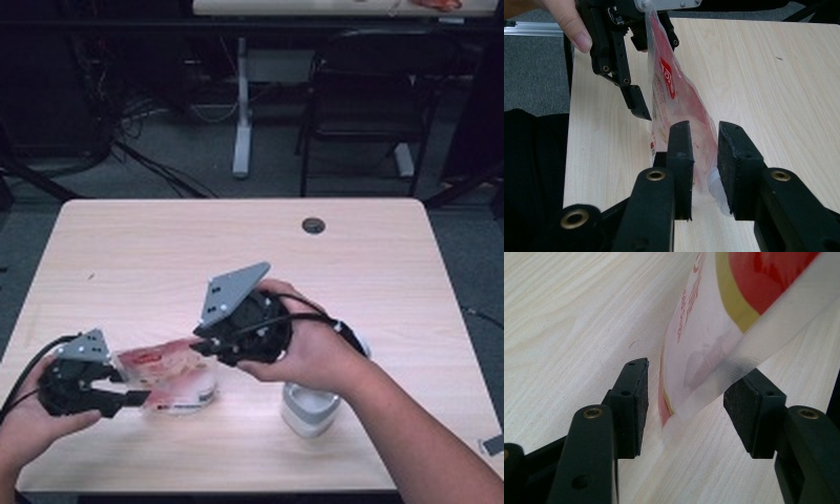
What's the z-distance of the pouch at column 672, row 95 from the camera in centimeters?
Answer:
16.5
Depth to the spot at column 506, row 84, please. Give it in centimeters.
Answer:
104.4
Where along the depth axis is the spot at column 551, row 159, counting from the camera in centimeters?
Answer:
36.5
Would you say the spot at column 535, row 48 or the spot at column 804, row 41 is farther from the camera?
Answer:
spot at column 535, row 48
Pick the nearer of the spot at column 654, row 69 and the spot at column 825, row 109.
Answer:
spot at column 654, row 69
What's the depth to the spot at column 582, row 118 in centimeters?
Answer:
33.1
Using depth, how far is the pouch at column 672, row 95 from the spot at column 551, row 159 in centimeters?
Answer:
28.4
Checking: how far is the spot at column 825, row 109 from the spot at column 654, row 69 in centimeters?
Answer:
36.3
